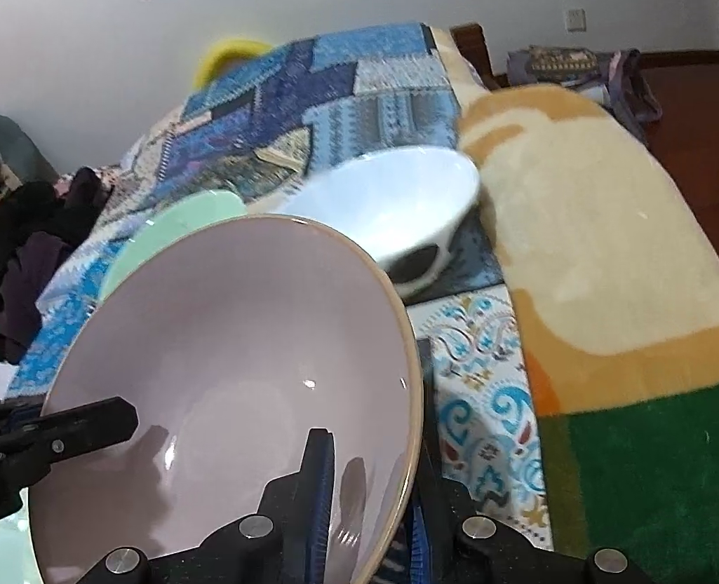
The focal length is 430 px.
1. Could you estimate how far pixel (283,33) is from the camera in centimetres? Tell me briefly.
It's roughly 129.3 centimeters from the lens.
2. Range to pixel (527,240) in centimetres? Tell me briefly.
About 23.7 centimeters.
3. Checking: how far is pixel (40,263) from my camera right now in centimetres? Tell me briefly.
About 66.2 centimeters.
